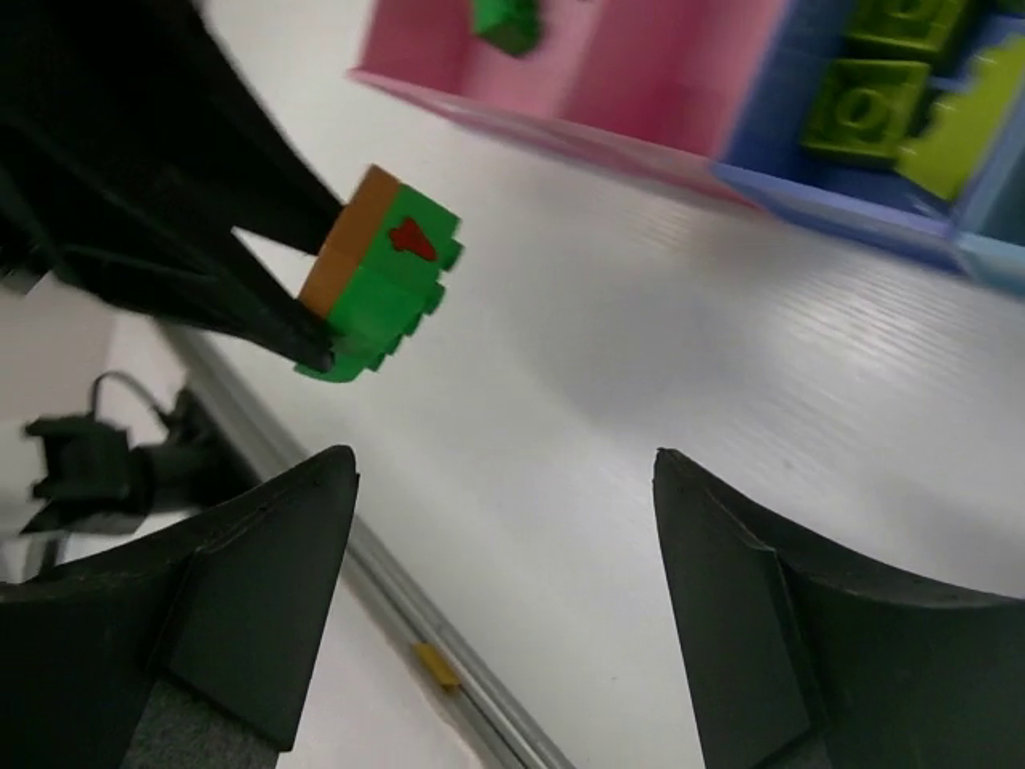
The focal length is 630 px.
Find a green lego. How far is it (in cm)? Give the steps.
Position in the image: (867, 104)
Opposite edges: (821, 90), (911, 123)
Span in the image = sqrt((911 - 821)^2 + (123 - 90)^2) = 96 px
Actual span ≈ 3.4 cm
Depth = focal length * actual span / span in the image = 630 * 3.4 / 96 = 22.3 cm
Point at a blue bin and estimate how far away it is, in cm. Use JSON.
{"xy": [876, 209], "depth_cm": 17.2}
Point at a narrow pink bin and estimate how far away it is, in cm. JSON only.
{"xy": [631, 88], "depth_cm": 26.7}
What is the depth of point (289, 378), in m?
0.502
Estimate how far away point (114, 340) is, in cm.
73.2
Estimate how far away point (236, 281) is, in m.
0.169
